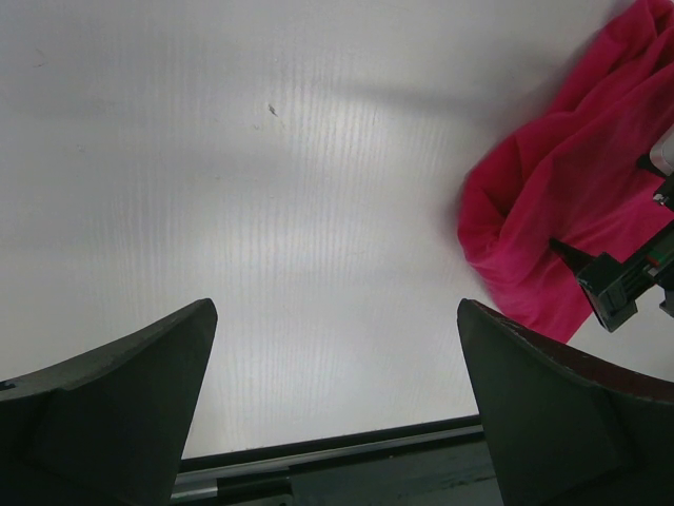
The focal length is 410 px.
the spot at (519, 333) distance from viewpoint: 104 millimeters.
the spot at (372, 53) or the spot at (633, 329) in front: The spot at (372, 53).
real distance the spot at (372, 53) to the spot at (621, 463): 237 millimeters.
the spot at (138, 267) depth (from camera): 257 millimeters.
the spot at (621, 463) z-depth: 62 millimeters.
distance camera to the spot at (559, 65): 279 millimeters.
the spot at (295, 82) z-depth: 237 millimeters.
